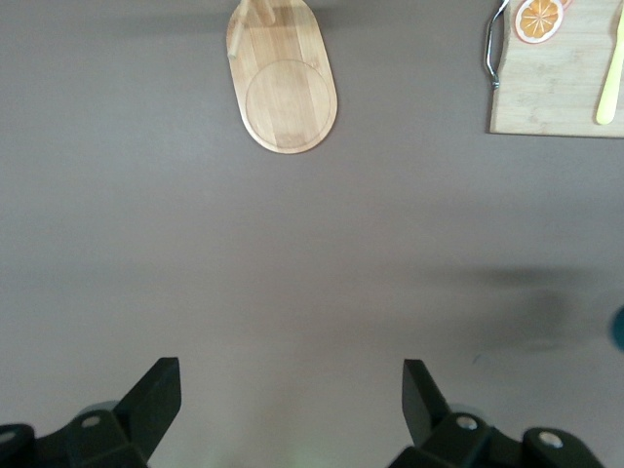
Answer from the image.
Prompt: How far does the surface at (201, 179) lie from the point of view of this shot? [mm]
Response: 568 millimetres

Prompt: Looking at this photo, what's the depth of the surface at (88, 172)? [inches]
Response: 22.5 inches

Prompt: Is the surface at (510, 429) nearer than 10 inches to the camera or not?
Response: No

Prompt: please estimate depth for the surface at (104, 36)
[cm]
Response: 53.4 centimetres

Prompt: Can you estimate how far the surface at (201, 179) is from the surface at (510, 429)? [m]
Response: 0.648 metres

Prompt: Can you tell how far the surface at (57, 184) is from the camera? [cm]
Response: 57.7 centimetres

